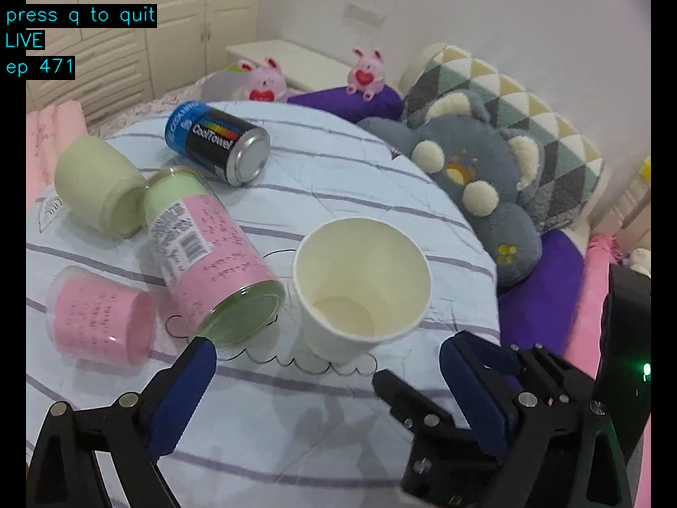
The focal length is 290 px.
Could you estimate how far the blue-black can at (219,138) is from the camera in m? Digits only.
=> 0.230
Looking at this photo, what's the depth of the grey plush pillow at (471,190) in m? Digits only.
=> 0.650
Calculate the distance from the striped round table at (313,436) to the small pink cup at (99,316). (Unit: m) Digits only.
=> 0.155
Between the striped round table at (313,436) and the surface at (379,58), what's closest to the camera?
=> striped round table at (313,436)
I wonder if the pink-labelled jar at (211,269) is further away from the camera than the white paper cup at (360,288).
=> No
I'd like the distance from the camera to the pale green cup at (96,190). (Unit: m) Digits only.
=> 0.168
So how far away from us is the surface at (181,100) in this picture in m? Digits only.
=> 1.086
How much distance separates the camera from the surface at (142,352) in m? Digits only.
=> 0.150
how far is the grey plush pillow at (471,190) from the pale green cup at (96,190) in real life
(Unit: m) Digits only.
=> 0.726
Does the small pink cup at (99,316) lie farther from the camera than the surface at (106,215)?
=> No
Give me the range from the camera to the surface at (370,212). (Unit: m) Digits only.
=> 0.282
